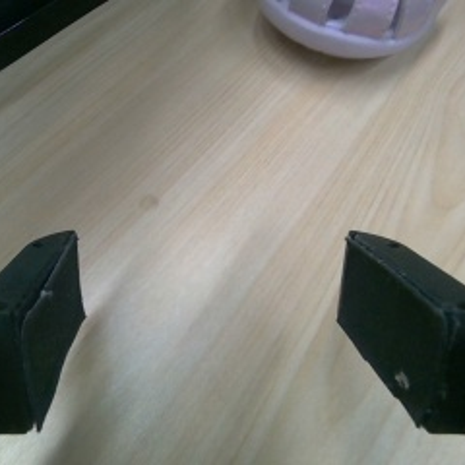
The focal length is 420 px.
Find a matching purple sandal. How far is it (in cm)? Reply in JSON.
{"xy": [345, 28], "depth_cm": 15.3}
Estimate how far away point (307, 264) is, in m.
0.132
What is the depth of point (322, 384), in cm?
11.5
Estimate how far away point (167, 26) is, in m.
0.183
